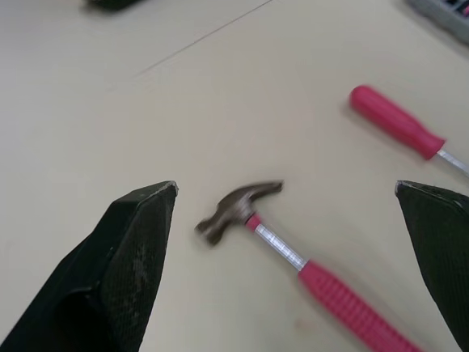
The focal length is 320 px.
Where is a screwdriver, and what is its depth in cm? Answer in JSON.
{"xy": [378, 108], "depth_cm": 26.4}
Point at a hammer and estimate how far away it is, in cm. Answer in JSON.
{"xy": [333, 293], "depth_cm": 20.6}
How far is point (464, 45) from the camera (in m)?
0.319
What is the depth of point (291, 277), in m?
0.225
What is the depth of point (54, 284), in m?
0.058
